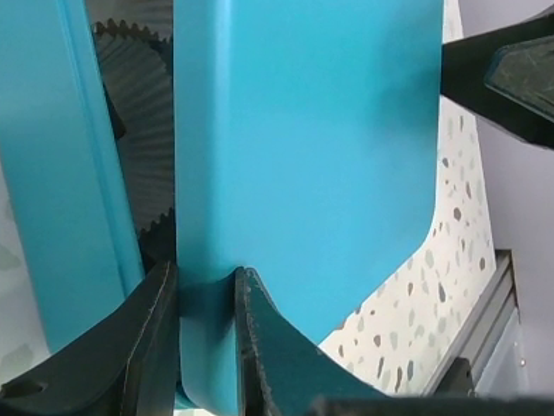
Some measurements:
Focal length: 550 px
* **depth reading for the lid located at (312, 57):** 16.6 cm
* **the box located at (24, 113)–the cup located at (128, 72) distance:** 4.8 cm
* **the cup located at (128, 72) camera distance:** 19.9 cm
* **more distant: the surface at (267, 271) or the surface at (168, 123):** the surface at (168, 123)
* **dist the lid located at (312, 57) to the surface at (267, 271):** 6.6 cm
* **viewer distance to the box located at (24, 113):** 16.1 cm
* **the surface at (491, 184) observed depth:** 65.6 cm
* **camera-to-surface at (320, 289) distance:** 19.1 cm
